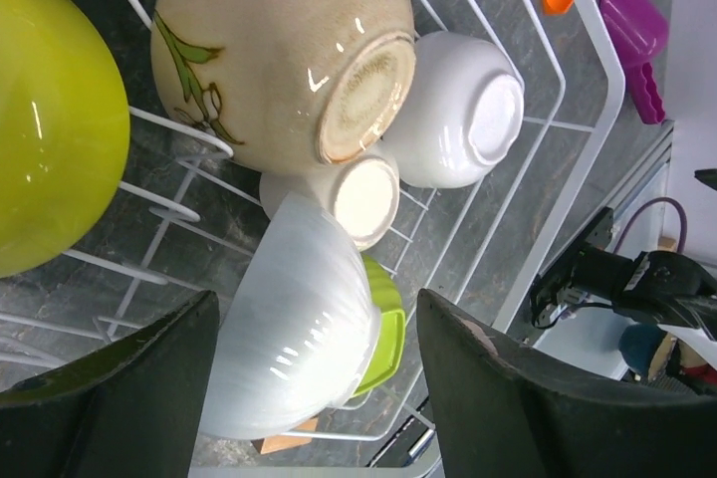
Lateral shift needed to align the end effector with the rack at pixel (1, 348)? Round it.
Left: 16 cm
How far in front of the tool tip does the rack at pixel (1, 348) sit along the approach axis, ignoring sideways offset? Round it.
2 cm
Are my finger tips less than 20 cm off from the white round bowl at pixel (353, 188)?
Yes
What is the depth gap between the gripper fingertips and the lime green bowl at pixel (385, 362), along the approach direction only? Round it.
5 cm
